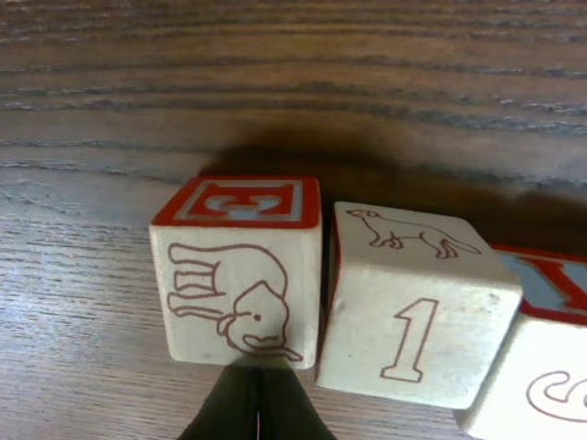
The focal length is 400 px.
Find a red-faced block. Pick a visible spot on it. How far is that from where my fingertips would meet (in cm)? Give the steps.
Where the fingertips would meet: pixel (256, 364), depth ≈ 9.5 cm
Red-faced block: pixel (234, 230), depth ≈ 6.5 cm
Forward = object depth - fingertip depth = 6.5 - 9.5 = -3.0 cm
Right of the fingertips ≈ -0.4 cm
Down from the fingertips ≈ -3.3 cm
Straight-line distance = sqrt(forward^2 + right^2 + down^2) = sqrt((-3.0)^2 + (-0.4)^2 + (-3.3)^2) = 4.5 cm
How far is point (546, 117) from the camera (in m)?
0.081
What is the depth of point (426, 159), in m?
0.088
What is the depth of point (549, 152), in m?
0.084
